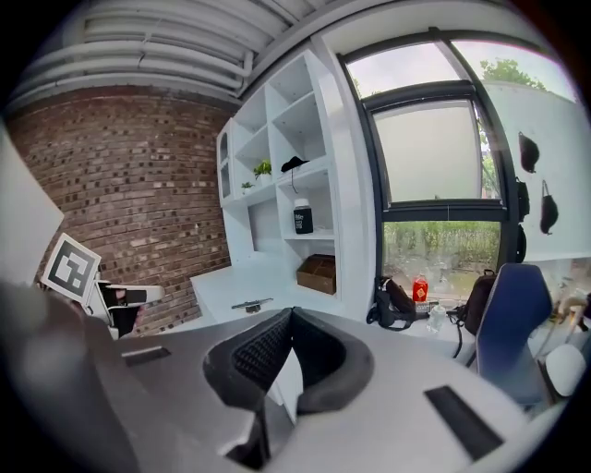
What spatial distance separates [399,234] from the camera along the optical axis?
81.4 cm

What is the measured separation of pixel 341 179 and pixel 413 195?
68.6 centimetres

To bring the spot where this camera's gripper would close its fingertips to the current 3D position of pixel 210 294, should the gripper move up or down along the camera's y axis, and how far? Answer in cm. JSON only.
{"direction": "down", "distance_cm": 23.6}

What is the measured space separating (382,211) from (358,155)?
398 millimetres

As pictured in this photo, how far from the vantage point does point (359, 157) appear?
634 millimetres

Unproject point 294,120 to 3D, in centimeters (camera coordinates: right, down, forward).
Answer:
(-0.6, -56.9, 55.3)

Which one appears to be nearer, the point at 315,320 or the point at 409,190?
the point at 315,320

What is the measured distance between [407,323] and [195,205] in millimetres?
1731

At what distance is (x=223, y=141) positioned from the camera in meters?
0.89

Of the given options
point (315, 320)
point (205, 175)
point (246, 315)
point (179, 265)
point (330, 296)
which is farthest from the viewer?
point (205, 175)

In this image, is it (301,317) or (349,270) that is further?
(349,270)

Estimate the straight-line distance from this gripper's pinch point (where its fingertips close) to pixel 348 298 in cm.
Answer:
47.0

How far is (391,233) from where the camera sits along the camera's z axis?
0.85 m

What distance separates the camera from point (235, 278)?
821mm

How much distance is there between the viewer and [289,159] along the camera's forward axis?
0.65 meters

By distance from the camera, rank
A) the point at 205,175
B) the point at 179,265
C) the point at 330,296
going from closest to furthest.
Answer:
the point at 330,296, the point at 179,265, the point at 205,175

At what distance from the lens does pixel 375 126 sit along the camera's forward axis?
29.72 inches

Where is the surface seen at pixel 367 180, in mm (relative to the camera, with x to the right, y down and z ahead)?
(407, -330, 707)

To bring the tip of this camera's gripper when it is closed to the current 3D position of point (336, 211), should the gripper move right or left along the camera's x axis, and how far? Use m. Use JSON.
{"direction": "right", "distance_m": 0.140}

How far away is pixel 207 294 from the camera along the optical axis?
0.63 meters

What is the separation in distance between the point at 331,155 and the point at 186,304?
54.73 inches

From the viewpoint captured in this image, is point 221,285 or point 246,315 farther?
point 221,285

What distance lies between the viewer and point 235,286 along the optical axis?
2.305ft

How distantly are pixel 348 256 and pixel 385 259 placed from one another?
0.63 meters

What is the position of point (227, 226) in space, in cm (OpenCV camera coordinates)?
(-55.7, -9.8, 107.9)

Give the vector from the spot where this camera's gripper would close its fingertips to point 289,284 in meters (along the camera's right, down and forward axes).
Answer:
(-0.021, 0.168, 0.550)

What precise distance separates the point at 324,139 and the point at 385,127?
2.564ft
